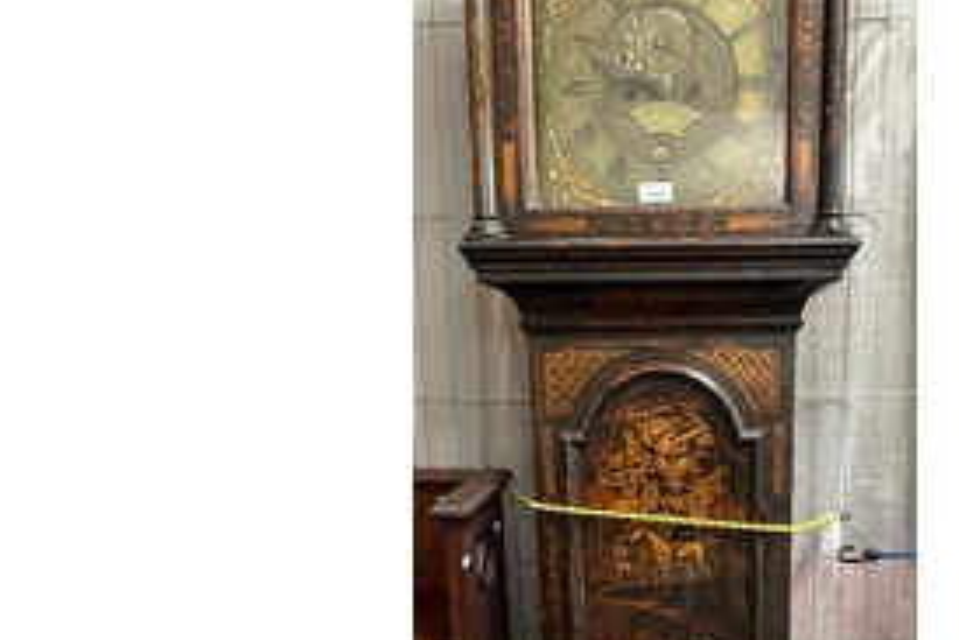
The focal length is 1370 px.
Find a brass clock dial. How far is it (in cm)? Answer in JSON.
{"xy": [659, 26], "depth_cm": 167.2}
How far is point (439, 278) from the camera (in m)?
1.957
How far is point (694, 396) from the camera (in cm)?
168.3
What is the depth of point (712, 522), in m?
1.694
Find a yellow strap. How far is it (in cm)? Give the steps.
Location: (680, 519)
Edges: (509, 491), (838, 522)
Apparent span = sqrt((838 - 509)^2 + (522 - 491)^2) = 330 px
Real span ≈ 41.0 cm
Distance from the camera = focal length * real span / apparent span = 1370 * 41.0 / 330 = 170.2 cm
